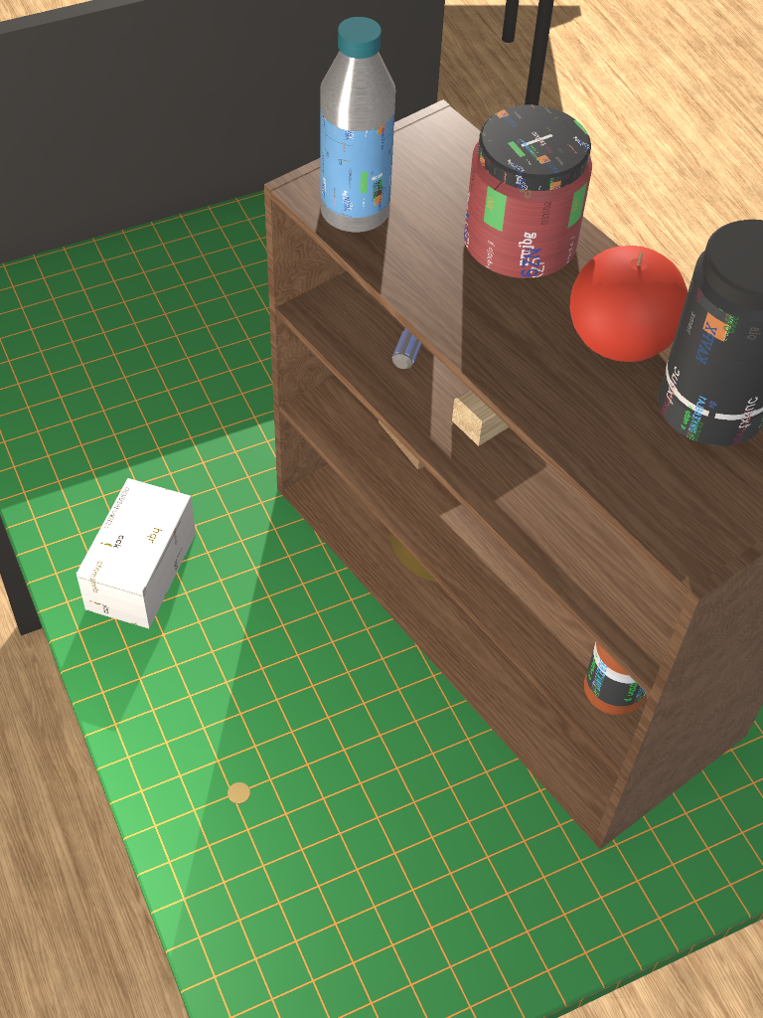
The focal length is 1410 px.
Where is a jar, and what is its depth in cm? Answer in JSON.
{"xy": [528, 191], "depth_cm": 100.7}
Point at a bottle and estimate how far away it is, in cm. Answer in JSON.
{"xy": [357, 130], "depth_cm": 102.2}
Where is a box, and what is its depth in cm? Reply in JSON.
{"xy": [137, 553], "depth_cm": 132.5}
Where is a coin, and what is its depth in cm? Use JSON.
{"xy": [238, 792], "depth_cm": 125.3}
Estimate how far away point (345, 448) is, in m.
1.310
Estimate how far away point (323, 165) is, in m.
1.068
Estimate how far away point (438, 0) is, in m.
1.619
